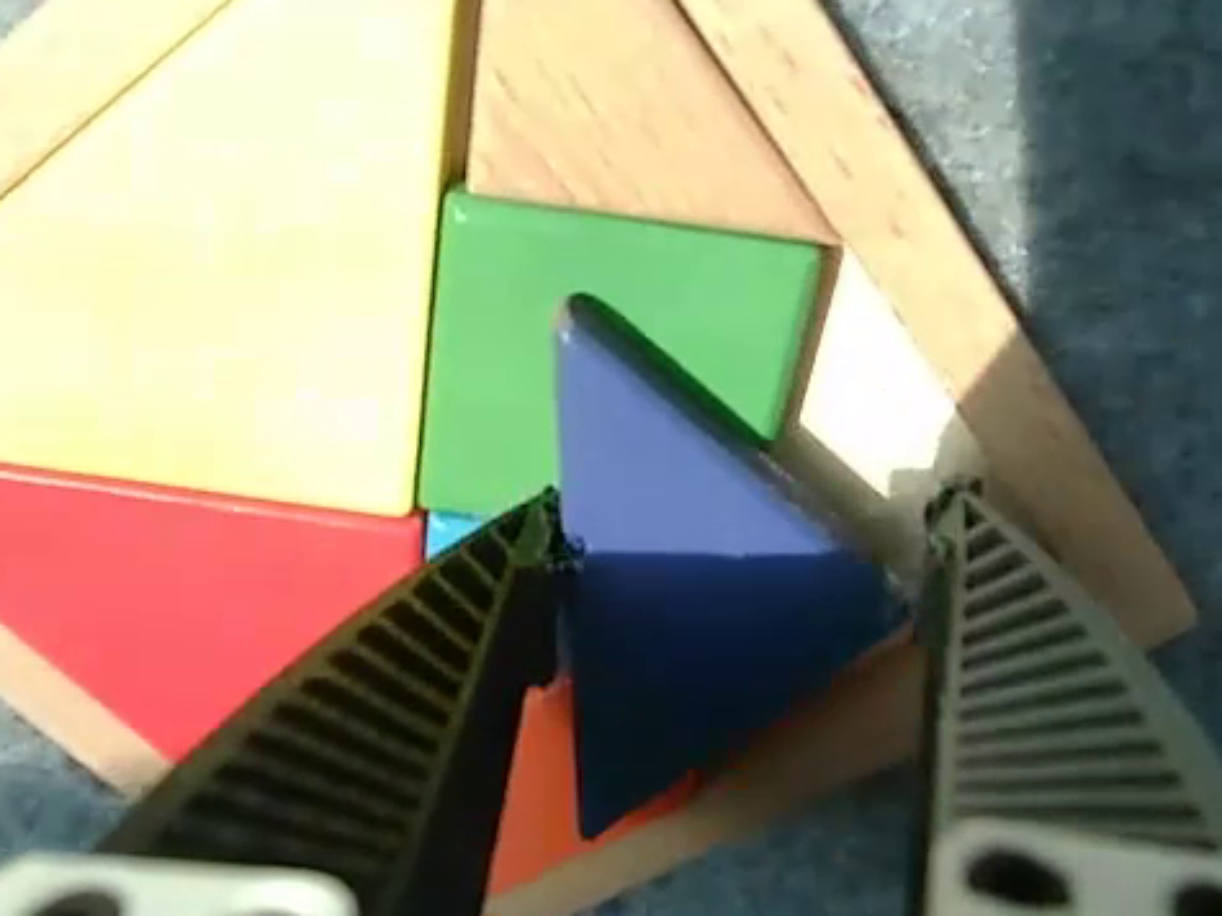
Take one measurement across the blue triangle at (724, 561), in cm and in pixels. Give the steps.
True size ~ 2.9 cm
Opposite edges: (574, 567), (869, 556)
Size in pixels = sqrt((869 - 574)**2 + (567 - 556)**2) = 295 px
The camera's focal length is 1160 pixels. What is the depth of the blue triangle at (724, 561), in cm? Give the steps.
Depth = focal length * true size / size in pixels = 1160 * 2.9 / 295 = 11.4 cm
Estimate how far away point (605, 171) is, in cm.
10.5
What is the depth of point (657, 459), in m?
0.111
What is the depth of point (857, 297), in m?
0.114
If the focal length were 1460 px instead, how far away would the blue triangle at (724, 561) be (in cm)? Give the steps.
Depth = focal length * true size / size in pixels = 1460 * 2.9 / 295 = 14.4 cm
